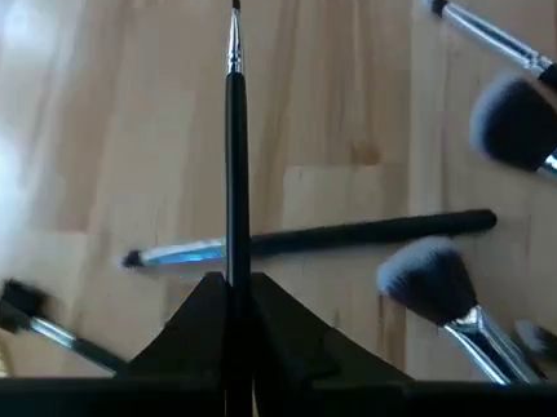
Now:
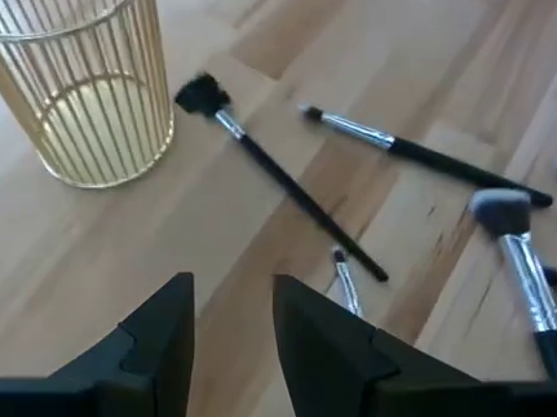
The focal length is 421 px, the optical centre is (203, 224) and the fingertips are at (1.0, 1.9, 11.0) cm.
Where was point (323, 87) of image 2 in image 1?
[136, 210]
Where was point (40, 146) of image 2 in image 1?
out of view
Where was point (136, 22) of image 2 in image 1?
out of view
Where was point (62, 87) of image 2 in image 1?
out of view
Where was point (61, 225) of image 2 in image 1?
out of view
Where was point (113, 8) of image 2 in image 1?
out of view
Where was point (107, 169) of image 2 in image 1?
out of view
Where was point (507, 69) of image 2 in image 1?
[345, 29]
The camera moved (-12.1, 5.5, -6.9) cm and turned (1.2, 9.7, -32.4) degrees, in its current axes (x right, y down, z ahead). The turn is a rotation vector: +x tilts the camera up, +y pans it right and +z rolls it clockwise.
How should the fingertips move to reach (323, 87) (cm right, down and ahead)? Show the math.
In image 1: (136, 210)
Lens distortion: small
Without the rotation = (136, 210) rotated by (-1.2, -9.7, 32.4) degrees = (81, 163)
Disparity in x = 81 - 323 = -242 px
Pixels from centre = 81 - 203 = -122 px
Depth = (focal length * move right - pixels from centre * move ahead) / disparity = (421 * (-12.1) - (-122) * (-6.9)) / (-242) = (-5094.1 - 841.8) / (-242) = -5935.9 / (-242) = 24.5 cm
Right of the camera = (x - centre x) * depth / focal length = (323 - 203) * 24.5 / 421 = 7.0 cm
Down from the camera = (y - centre y) * depth / focal length = (87 - 224) * 24.5 / 421 = -8.0 cm
From the fingertips = (right, down, depth) - fingertips = (7.0, -8.0, 24.5) - (1.0, 1.9, 11.0) = (6.0, -9.9, 13.5) cm
Between the fingers? no
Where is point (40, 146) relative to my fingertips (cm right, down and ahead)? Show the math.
In image 1: out of view, so can't triangulate
Depth ~ 19.8 cm
Right of the camera = (x - centre x) * depth / focal length = (40 - 203) * 19.8 / 421 = -7.7 cm
Down from the camera = (y - centre y) * depth / focal length = (146 - 224) * 19.8 / 421 = -3.7 cm
From the fingertips = (right, down, depth) - fingertips = (-7.7, -3.7, 19.8) - (1.0, 1.9, 11.0) = (-8.7, -5.6, 8.8) cm
Between the fingers? no
